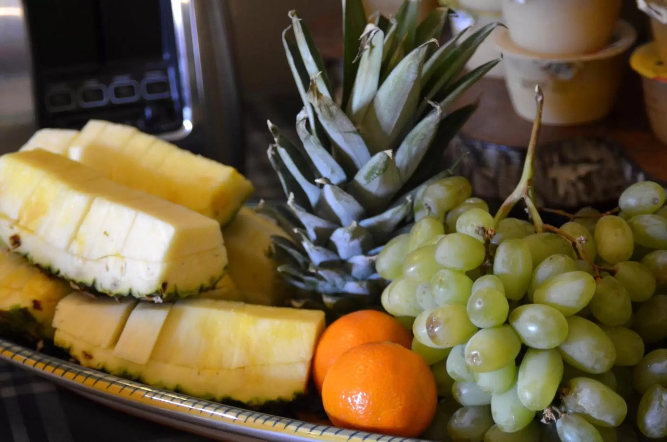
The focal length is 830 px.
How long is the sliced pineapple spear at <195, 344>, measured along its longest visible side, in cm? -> About 14 cm, I think.
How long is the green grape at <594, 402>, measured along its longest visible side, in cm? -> About 3 cm, I think.
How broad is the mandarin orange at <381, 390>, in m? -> It's about 0.06 m across.
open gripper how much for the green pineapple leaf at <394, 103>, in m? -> Around 0.02 m across.
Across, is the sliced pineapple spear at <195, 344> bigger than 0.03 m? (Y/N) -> Y
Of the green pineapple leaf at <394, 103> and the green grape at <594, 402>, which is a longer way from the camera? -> That would be the green pineapple leaf.
